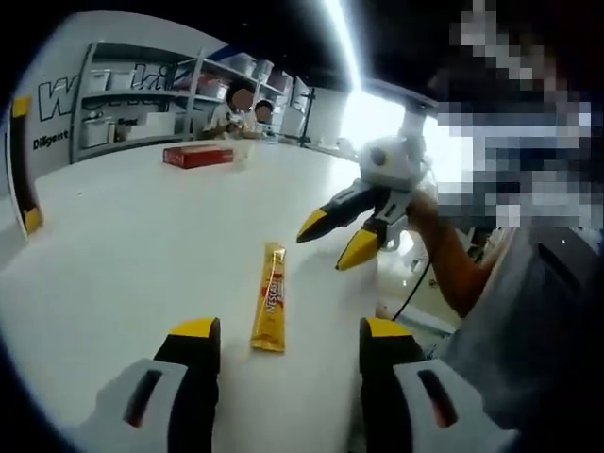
So how far away from us is point [129, 268] in this picture?
0.17 m
distance from camera to point [271, 72]?
3.28 m
Camera distance of point [199, 310]?
0.16 m
What's the camera's distance to point [277, 94]?
3.70 m
